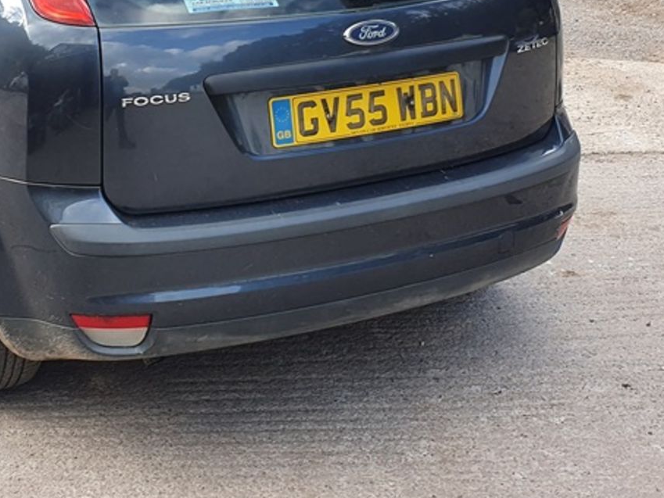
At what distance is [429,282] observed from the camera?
3.18 m

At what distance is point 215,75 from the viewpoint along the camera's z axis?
280cm

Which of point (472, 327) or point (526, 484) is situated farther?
point (472, 327)

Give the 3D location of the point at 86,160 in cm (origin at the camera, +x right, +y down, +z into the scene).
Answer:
(-59, -21, 278)

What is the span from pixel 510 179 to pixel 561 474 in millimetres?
778

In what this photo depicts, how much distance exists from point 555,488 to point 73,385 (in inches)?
56.3

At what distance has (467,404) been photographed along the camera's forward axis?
11.5 ft

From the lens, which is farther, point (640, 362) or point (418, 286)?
point (640, 362)

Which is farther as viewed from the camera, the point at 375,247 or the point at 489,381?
the point at 489,381

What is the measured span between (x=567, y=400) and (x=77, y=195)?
1574 millimetres

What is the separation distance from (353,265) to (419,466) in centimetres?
57

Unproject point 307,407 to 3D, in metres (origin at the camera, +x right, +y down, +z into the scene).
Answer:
(-0.08, 0.46, 3.45)

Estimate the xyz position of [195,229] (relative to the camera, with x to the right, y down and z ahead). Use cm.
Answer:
(-33, -5, 282)

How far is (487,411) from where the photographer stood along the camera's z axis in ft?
11.3

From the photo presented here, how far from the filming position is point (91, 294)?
2817 mm

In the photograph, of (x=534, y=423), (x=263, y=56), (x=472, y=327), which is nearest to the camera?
(x=263, y=56)

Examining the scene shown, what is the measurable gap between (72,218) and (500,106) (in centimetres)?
124

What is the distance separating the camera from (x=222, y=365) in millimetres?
3685

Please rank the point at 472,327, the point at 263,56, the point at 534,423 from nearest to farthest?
1. the point at 263,56
2. the point at 534,423
3. the point at 472,327

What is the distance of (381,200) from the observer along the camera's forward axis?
3025mm

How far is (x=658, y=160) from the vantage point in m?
5.87

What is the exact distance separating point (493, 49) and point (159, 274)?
1.14 metres

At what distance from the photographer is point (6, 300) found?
9.69ft
